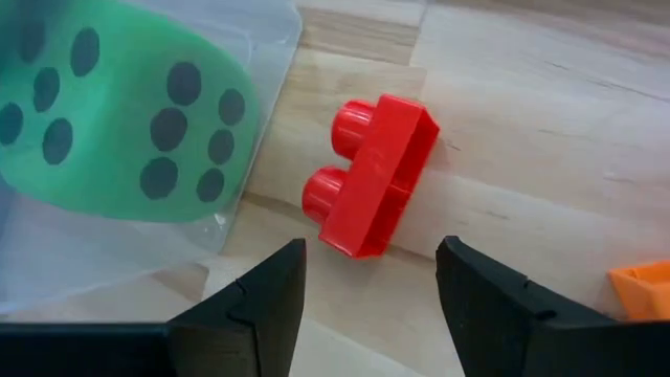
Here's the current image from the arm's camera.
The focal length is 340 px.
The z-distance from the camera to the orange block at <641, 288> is 10.5 cm.
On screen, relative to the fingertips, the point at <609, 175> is higher.
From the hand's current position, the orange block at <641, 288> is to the right.
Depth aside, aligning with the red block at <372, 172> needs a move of 0.3 cm right and 1.8 cm up.
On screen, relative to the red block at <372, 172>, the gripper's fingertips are lower.
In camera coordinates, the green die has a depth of 11.2 cm.
